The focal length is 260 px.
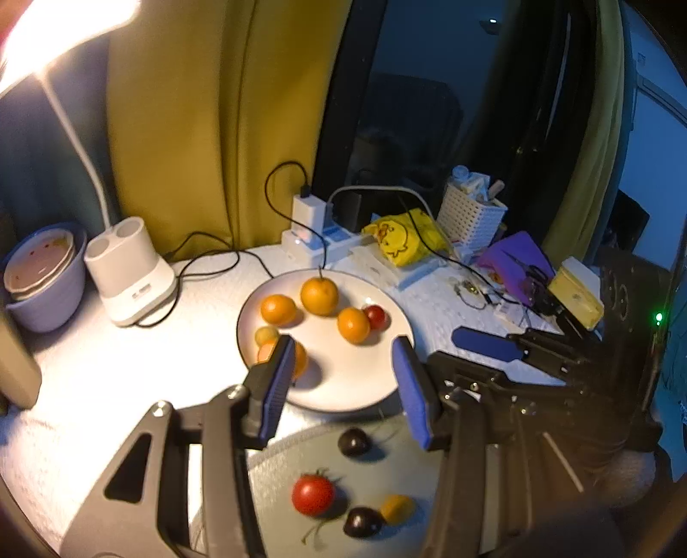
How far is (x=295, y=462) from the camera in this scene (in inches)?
6.61

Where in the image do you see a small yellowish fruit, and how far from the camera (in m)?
(266, 335), 0.232 m

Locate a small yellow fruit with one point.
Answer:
(396, 508)

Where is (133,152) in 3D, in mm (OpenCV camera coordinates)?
(-230, -138, 197)

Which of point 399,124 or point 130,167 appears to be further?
point 399,124

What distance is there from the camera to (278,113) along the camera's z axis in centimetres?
25.4

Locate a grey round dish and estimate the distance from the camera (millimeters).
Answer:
(279, 463), 165 millimeters

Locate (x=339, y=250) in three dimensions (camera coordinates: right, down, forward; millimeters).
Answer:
(-3, -39, 382)

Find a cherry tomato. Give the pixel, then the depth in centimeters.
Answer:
(377, 316), 28.1 centimeters

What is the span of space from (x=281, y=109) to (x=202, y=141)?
95 mm

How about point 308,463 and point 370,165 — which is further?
point 370,165

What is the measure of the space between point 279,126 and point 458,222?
349 mm

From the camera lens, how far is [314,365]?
0.798 feet

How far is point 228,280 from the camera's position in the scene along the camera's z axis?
0.317 meters

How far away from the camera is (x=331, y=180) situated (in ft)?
1.413

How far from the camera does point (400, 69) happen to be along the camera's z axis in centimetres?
36.1

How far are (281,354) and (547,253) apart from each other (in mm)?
1019

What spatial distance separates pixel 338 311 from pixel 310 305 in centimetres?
4.2

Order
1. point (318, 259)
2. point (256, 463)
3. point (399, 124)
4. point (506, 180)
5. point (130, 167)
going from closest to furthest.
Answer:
point (256, 463) < point (130, 167) < point (318, 259) < point (399, 124) < point (506, 180)

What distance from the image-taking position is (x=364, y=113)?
0.384 metres

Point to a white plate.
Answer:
(373,373)

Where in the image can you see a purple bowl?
(53, 309)

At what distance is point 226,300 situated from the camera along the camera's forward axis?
291mm
